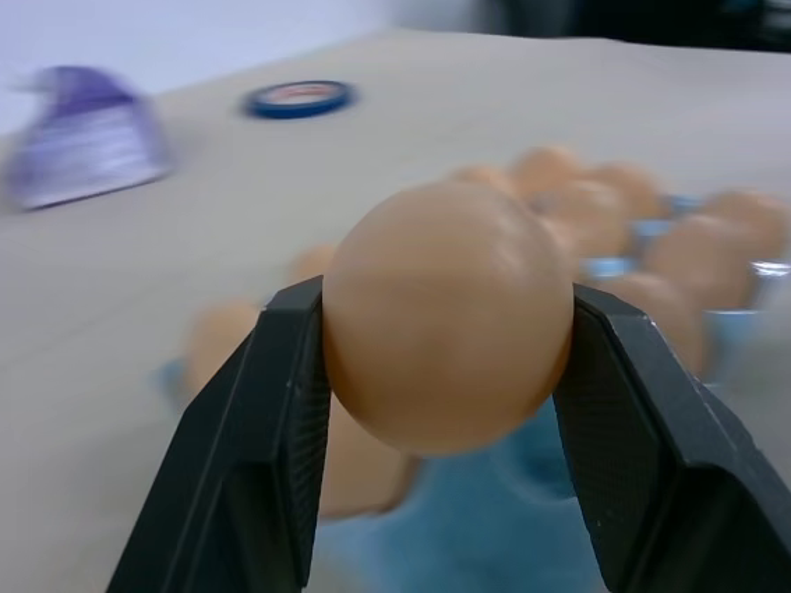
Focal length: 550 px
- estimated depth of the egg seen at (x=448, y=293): 3.2 inches
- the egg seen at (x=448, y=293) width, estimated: 1.5 inches
